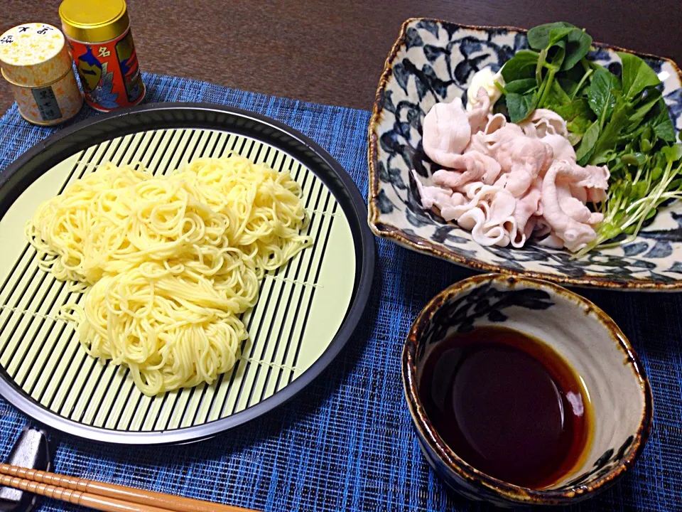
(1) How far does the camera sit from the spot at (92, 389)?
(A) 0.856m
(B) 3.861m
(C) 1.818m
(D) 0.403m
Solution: D
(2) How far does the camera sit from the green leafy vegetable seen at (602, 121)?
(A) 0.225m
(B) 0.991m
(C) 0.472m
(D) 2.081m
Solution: C
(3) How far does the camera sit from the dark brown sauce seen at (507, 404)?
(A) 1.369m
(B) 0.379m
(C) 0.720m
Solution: B
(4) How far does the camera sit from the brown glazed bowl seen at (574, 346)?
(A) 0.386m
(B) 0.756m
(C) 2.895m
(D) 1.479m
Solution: A
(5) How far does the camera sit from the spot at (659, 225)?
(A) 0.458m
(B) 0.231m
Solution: A
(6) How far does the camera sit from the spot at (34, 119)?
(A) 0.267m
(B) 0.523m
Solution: B
